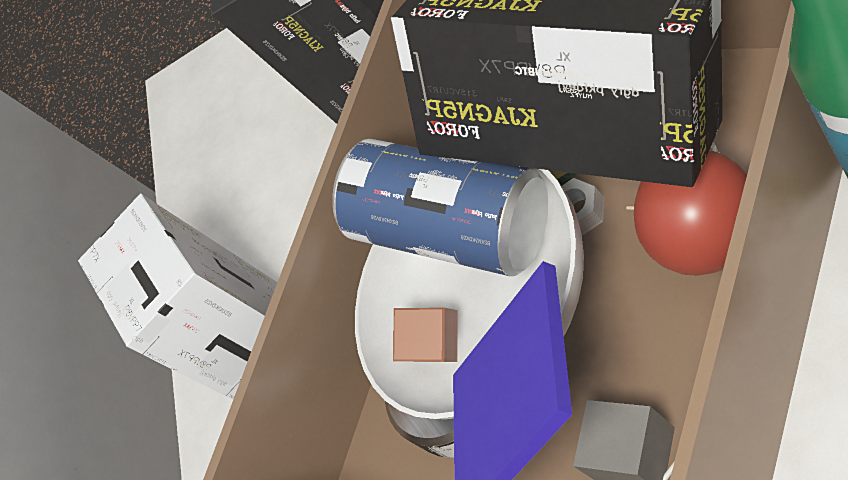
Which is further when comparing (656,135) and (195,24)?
(195,24)

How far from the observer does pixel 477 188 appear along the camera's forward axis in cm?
68.5

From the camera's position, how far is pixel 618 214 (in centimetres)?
78.1

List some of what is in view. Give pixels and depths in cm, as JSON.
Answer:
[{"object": "cube", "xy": [425, 334], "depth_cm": 72.3}, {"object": "can", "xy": [441, 206], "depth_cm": 69.1}]

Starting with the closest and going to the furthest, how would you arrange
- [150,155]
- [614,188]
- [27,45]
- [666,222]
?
[666,222], [614,188], [150,155], [27,45]

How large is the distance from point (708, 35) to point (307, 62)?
365 mm

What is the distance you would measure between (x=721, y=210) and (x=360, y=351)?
0.244 m

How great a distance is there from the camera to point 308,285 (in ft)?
2.514

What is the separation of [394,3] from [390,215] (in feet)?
0.607

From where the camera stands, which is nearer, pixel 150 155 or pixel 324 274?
pixel 324 274

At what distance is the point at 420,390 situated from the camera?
737 mm

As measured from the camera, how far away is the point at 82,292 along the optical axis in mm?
1087

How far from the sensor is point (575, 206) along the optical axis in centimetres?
80.2

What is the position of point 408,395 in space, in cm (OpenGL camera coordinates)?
(-1.0, -9.8, -73.2)

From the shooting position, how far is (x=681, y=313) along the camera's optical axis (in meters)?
0.725

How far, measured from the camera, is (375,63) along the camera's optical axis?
80.4 cm

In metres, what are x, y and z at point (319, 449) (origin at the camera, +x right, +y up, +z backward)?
(-0.071, -0.142, -0.788)

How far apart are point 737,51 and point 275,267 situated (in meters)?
0.391
